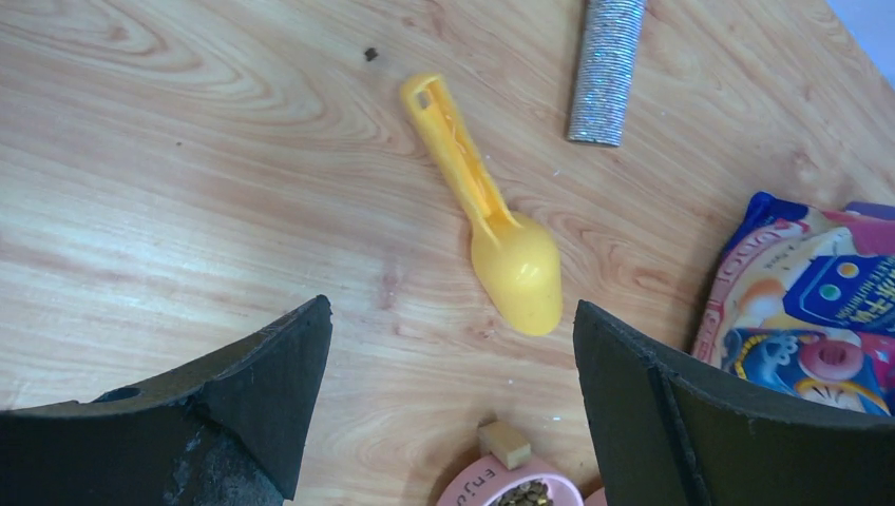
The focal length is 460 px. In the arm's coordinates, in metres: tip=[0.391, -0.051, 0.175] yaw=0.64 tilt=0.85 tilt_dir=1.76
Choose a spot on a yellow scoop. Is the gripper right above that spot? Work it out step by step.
Yellow scoop: pixel (514, 247)
Spot straight below the gripper: (339, 248)
Offset right in the image: about 0.105 m
Offset up in the image: about 0.002 m
Image right, in the arm's axes = (cos(yaw), sin(yaw)) = (cos(0.64), sin(0.64)) = (0.802, 0.597)
Image up, in the arm's axes = (-sin(yaw), cos(yaw)) = (-0.597, 0.802)
Move = offset right * image right + offset up * image up = 0.105 * (0.802, 0.597) + 0.002 * (-0.597, 0.802) = (0.083, 0.064) m
Goal = tip + move = (0.391, -0.051) + (0.083, 0.064) = (0.474, 0.013) m
Length of the move = sqrt(0.083^2 + 0.064^2) = 0.105 m
Lined up (within 0.02 m)? 0.105 >= 0.02, so no
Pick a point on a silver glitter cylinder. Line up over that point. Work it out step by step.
Silver glitter cylinder: pixel (594, 81)
Spot straight below the gripper: (339, 248)
Offset right in the image: about 0.176 m
Offset up in the image: about 0.117 m
Image right, in the arm's axes = (cos(yaw), sin(yaw)) = (cos(0.64), sin(0.64)) = (0.802, 0.597)
Image up, in the arm's axes = (-sin(yaw), cos(yaw)) = (-0.597, 0.802)
Move = offset right * image right + offset up * image up = 0.176 * (0.802, 0.597) + 0.117 * (-0.597, 0.802) = (0.071, 0.199) m
Goal = tip + move = (0.391, -0.051) + (0.071, 0.199) = (0.462, 0.148) m
Length of the move = sqrt(0.071^2 + 0.199^2) = 0.211 m
Lined up already (within 0.02 m)? 0.211 >= 0.02, so no
